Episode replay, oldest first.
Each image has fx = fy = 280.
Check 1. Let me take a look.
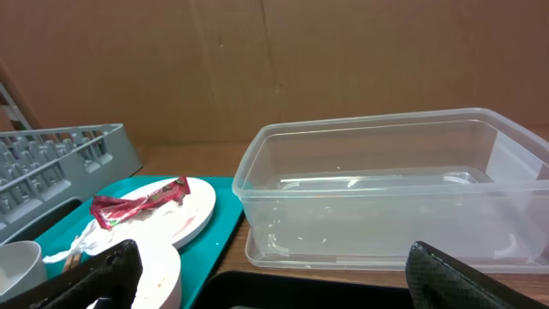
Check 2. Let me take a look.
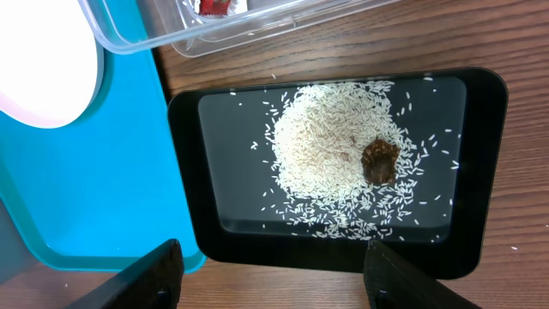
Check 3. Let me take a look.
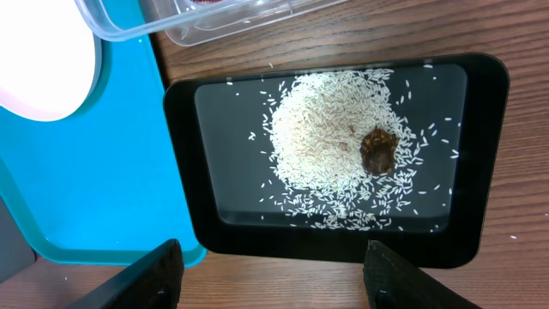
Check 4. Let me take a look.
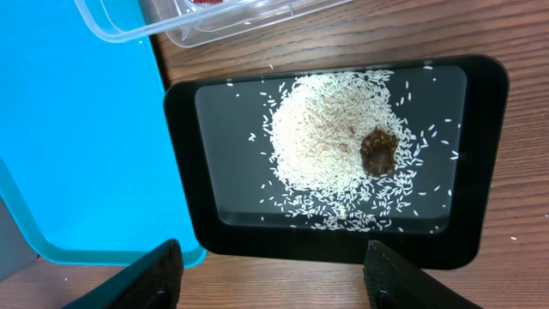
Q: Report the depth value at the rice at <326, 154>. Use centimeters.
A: approx. 27.0 cm
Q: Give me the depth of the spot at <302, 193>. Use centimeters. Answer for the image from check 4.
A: approx. 29.6 cm
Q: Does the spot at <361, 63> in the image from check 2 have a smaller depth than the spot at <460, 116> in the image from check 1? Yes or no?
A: yes
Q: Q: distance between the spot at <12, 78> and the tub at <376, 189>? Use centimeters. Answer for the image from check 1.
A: approx. 97.5 cm
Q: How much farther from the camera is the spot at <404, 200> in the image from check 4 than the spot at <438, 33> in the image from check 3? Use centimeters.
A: 5.4 cm
